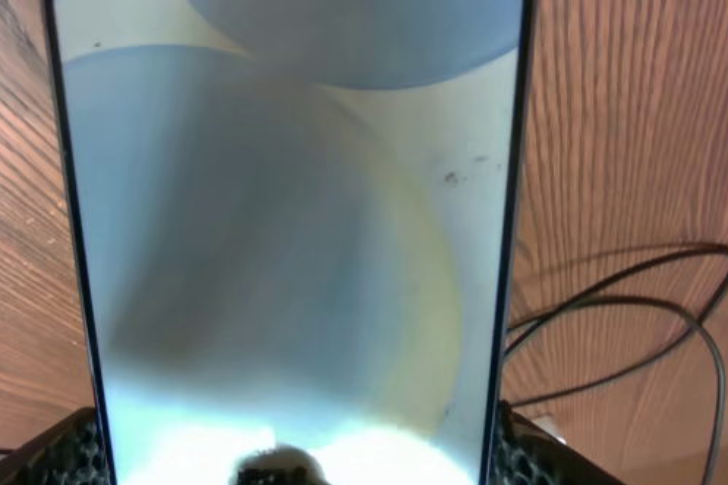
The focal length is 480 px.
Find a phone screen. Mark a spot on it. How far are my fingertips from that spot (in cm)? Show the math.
Where the fingertips would meet: pixel (299, 433), depth ≈ 9.5 cm
Phone screen: pixel (290, 220), depth ≈ 7.2 cm
Forward = object depth - fingertip depth = 7.2 - 9.5 = -2.3 cm
Right of the fingertips ≈ -0.1 cm
Down from the fingertips ≈ -4.0 cm
Total distance = √(forward² + right² + down²) = √((-2.3)² + (-0.1)² + (-4.0)²) = 4.6 cm
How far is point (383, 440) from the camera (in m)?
0.086
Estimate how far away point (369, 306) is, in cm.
7.7
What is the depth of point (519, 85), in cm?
6.7
